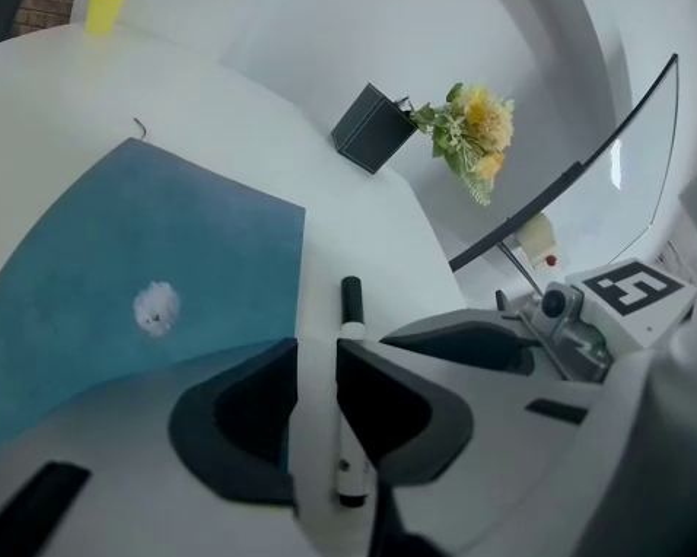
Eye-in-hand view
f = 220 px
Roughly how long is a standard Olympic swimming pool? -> 50 metres
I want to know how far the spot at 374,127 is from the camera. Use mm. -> 297 millimeters
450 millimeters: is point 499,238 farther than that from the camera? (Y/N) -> Y
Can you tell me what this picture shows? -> A wide-angle view past black gripper fingers shows a white table with a blue sheet, a marker pen and a dark pot of yellow flowers, with another robot gripper at the right.
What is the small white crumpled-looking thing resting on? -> It is resting on the blue sheet.
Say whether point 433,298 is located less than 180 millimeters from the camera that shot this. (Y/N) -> N
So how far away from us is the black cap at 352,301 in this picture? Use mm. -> 166 millimeters
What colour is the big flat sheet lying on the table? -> Blue
